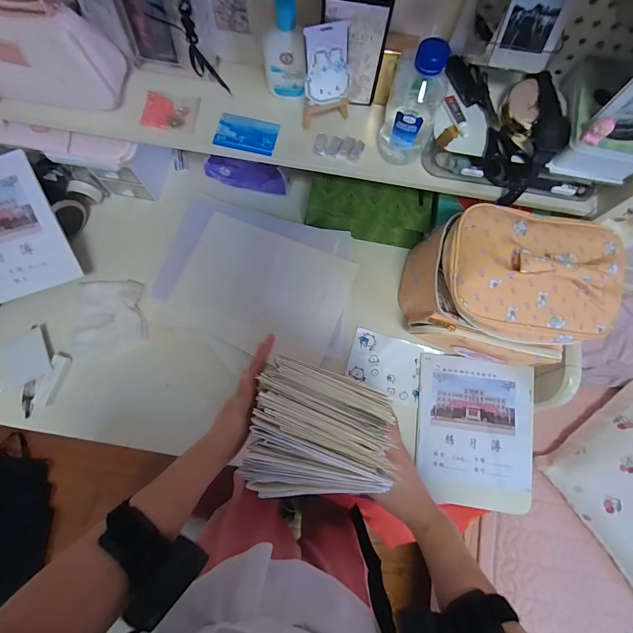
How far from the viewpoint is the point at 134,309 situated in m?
0.56

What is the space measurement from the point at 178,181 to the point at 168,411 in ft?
1.32

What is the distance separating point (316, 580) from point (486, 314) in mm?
364

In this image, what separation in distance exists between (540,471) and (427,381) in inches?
17.08

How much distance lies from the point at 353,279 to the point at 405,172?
18.1 cm

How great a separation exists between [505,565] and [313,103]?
958mm

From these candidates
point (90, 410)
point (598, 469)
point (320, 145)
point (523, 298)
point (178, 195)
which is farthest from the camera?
point (598, 469)

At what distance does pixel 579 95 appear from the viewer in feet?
1.32

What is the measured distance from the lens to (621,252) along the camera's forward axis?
0.44 metres

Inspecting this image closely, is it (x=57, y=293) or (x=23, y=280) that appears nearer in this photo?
(x=23, y=280)

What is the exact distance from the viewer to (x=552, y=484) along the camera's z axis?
74.1 centimetres

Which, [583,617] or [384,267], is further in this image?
[583,617]

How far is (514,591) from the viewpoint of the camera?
0.73m

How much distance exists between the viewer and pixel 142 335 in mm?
560

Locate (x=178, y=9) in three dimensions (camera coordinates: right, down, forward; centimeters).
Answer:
(-16.9, -37.5, 42.4)

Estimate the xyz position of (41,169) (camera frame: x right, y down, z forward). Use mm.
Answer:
(-438, -233, 552)

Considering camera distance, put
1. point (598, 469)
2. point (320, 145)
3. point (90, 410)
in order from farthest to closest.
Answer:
point (598, 469) > point (90, 410) > point (320, 145)

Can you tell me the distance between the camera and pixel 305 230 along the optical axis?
1.906ft

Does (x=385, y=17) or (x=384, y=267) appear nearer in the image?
(x=385, y=17)

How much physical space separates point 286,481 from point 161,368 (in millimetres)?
314

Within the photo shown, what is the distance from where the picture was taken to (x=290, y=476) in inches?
13.68

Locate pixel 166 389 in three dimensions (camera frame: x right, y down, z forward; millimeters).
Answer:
(-239, 116, 553)

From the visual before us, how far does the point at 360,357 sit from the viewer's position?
569mm
